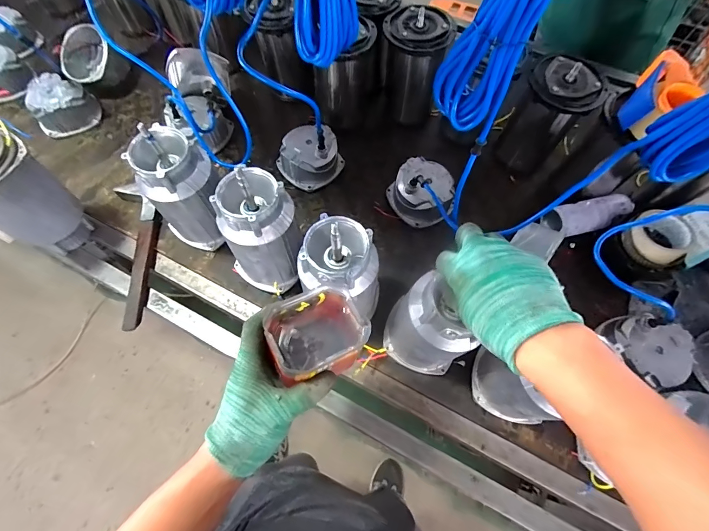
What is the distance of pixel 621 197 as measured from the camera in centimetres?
72.5

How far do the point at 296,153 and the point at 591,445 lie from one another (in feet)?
2.182

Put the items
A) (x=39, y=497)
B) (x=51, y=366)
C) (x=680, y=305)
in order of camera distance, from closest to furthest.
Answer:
1. (x=680, y=305)
2. (x=39, y=497)
3. (x=51, y=366)

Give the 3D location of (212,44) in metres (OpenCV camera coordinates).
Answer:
(-0.351, -0.548, 0.866)

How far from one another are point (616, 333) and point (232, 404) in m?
0.633

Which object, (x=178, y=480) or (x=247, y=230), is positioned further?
(x=247, y=230)

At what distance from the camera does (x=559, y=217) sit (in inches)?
27.29

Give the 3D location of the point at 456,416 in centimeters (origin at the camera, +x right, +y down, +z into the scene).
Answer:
(17.4, 25.9, 59.9)

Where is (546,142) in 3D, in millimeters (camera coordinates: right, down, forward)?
(412, -264, 753)

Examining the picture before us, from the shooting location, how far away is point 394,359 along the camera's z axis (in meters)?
0.621

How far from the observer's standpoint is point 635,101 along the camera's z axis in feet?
1.943

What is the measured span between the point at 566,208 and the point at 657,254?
0.563ft

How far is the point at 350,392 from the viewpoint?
1278 millimetres

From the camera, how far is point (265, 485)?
19.59 inches

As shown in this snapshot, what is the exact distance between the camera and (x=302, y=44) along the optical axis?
45.6cm

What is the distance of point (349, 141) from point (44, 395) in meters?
1.558

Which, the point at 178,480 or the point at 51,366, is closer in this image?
the point at 178,480

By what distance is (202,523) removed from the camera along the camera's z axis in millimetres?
310

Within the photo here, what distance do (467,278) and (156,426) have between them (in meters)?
1.532

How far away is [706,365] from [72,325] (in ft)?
6.642

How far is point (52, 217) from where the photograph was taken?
1.989 ft

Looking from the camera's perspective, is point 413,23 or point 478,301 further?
point 413,23

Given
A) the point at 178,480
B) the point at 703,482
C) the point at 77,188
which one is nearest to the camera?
the point at 703,482
